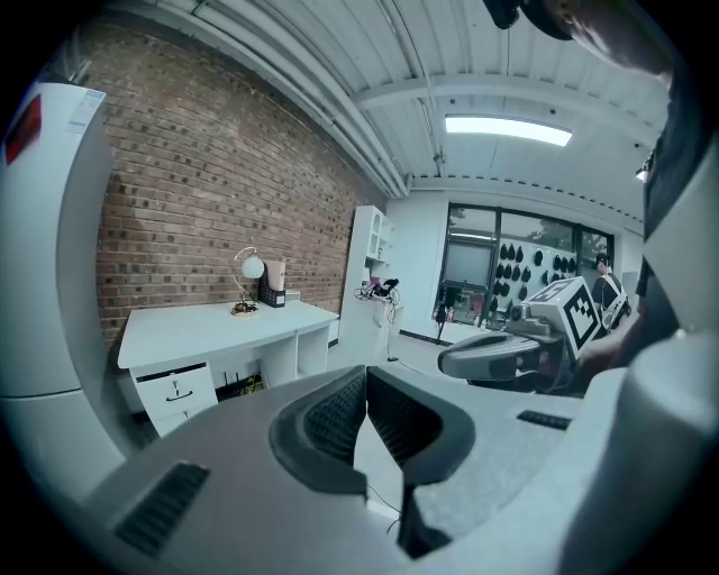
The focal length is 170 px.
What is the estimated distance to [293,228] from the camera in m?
1.421

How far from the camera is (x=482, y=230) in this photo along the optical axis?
253.8 centimetres

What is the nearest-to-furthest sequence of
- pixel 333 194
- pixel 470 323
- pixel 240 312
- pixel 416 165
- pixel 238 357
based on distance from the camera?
pixel 240 312 → pixel 238 357 → pixel 333 194 → pixel 416 165 → pixel 470 323

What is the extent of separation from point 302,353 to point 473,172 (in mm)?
3368

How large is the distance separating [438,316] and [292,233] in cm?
258.8

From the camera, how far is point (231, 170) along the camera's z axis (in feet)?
2.727

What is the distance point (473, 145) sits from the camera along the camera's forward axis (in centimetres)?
153.9

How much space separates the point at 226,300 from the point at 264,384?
75.8cm

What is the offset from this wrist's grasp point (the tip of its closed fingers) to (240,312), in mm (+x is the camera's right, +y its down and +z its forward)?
(-700, 103, 742)

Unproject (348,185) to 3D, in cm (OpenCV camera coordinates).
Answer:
(-15.4, -126.6, 195.6)

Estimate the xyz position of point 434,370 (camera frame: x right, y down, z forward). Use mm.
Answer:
(903, 1044, 1869)

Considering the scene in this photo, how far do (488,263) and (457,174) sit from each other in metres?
1.604

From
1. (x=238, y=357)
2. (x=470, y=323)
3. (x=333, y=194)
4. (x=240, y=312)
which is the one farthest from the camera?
(x=470, y=323)

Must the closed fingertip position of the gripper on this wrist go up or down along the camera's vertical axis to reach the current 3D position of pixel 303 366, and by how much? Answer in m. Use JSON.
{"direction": "down", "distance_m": 0.654}

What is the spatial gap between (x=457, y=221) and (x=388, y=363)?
2631 millimetres

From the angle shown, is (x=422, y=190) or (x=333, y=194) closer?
(x=333, y=194)

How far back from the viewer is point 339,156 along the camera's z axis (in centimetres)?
168.4

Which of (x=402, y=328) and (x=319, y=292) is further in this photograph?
(x=402, y=328)

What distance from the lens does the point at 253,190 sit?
1010 millimetres

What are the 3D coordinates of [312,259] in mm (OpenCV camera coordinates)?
(-501, -269, 1713)

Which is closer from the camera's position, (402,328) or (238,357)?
(238,357)

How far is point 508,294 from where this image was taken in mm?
2437

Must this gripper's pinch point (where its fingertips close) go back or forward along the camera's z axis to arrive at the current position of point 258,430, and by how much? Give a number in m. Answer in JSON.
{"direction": "back", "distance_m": 0.068}

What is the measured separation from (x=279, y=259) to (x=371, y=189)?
6.254ft

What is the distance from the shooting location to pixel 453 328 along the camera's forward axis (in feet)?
8.886

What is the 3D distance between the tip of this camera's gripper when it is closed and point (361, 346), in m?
2.066

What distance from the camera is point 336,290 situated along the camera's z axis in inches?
85.60
